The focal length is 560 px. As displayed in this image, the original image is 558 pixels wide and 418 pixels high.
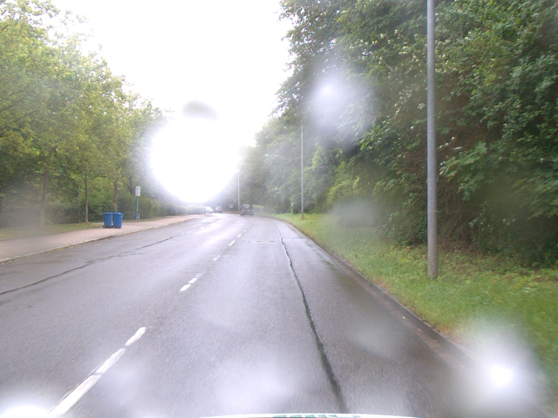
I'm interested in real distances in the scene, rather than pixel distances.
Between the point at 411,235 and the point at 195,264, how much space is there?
6314mm

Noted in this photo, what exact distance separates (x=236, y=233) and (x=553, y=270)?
71.8ft

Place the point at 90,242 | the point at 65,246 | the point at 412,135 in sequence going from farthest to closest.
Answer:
the point at 90,242 → the point at 65,246 → the point at 412,135

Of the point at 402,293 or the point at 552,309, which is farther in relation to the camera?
the point at 402,293

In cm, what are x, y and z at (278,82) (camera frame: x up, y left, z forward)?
(436, 3, 2039)

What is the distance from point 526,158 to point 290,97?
11681 millimetres

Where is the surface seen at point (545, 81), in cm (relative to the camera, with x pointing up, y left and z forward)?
(184, -406, 848)

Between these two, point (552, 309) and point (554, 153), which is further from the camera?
point (554, 153)

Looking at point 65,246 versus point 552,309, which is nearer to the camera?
point 552,309

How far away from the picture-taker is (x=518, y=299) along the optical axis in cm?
682

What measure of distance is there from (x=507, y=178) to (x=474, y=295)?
2.69 metres

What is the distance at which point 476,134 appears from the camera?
11076mm

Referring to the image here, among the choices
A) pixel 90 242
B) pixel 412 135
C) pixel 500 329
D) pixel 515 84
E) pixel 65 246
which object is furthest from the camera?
pixel 90 242

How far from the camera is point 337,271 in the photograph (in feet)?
43.4

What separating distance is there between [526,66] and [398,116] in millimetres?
3429

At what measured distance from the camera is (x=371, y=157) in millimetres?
19451

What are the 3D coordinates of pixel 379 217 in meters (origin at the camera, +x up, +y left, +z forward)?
(-0.29, -3.84, 21.48)

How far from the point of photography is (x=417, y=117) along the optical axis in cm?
1129

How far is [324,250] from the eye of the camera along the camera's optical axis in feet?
61.2

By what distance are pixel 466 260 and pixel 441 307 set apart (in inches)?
207

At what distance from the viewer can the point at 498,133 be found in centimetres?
1035

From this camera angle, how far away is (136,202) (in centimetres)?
6058

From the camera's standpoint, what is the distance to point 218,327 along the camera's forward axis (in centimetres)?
708
